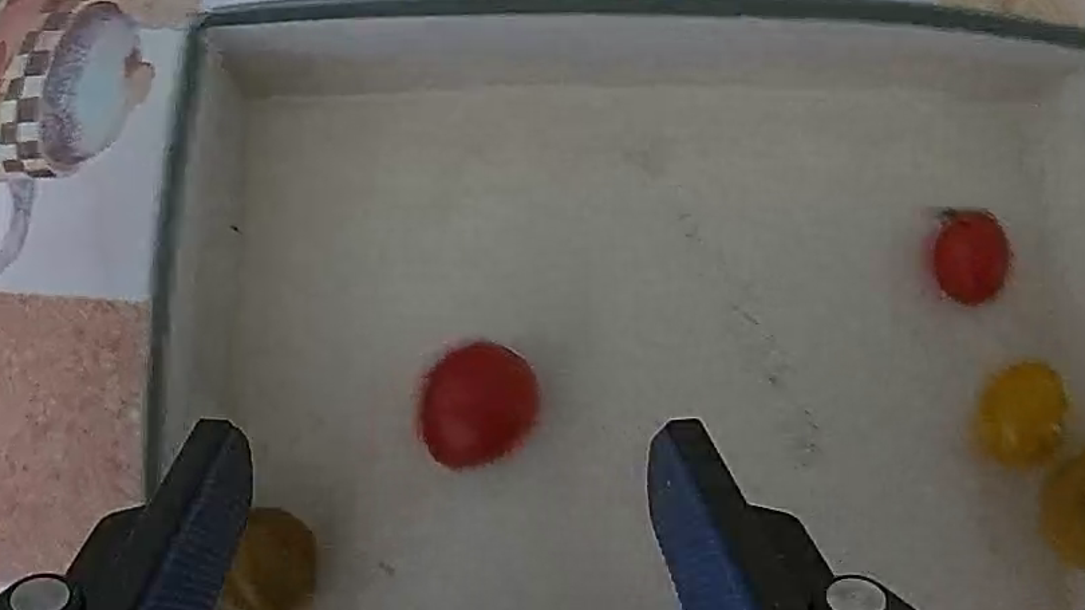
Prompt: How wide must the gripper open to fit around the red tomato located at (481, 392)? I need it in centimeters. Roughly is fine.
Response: 2 centimeters

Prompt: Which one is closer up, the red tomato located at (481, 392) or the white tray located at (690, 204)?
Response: the red tomato

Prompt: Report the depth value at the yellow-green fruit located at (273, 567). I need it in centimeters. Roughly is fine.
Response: 14 centimeters

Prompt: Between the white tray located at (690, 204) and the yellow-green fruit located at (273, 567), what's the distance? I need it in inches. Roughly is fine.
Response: 4 inches

